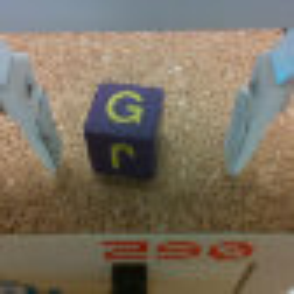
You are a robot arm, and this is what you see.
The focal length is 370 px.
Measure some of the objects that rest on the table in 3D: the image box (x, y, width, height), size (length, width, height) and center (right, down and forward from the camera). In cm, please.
purple letter cube: [84, 84, 80, 94]; [3.6, 3.6, 3.6]; [-1.1, -0.8, 19.8] cm

